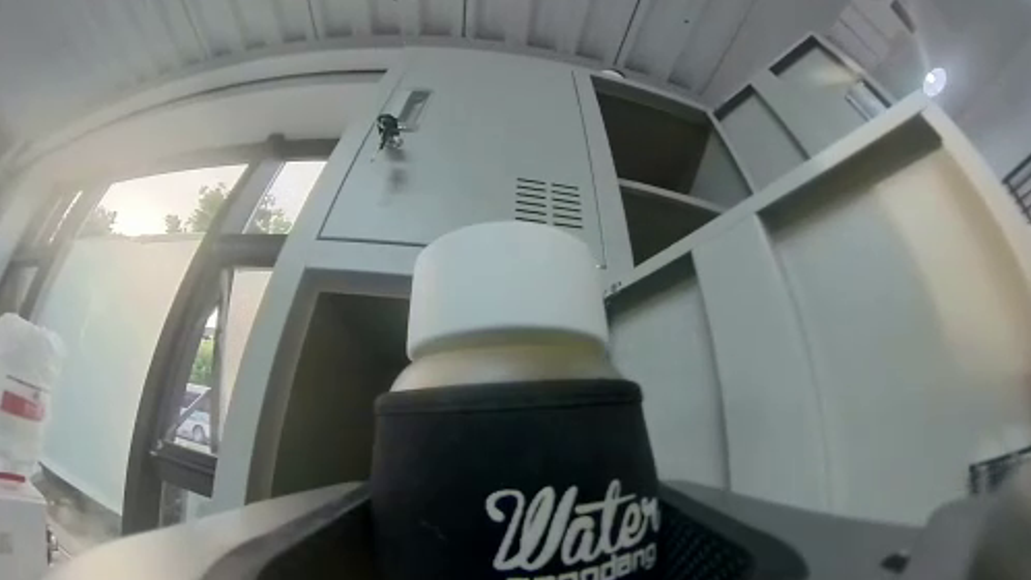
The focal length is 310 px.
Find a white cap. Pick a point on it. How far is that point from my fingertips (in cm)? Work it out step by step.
Where the fingertips would meet: pixel (530, 470), depth ≈ 11.0 cm
White cap: pixel (485, 278), depth ≈ 10.1 cm
Forward = object depth - fingertip depth = 10.1 - 11.0 = -0.9 cm
Right of the fingertips ≈ -1.6 cm
Down from the fingertips ≈ -6.9 cm
Distance = sqrt(forward^2 + right^2 + down^2) = sqrt((-0.9)^2 + (-1.6)^2 + (-6.9)^2) = 7.1 cm
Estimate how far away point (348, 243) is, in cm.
24.3
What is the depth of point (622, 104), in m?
0.481
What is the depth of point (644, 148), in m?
0.554
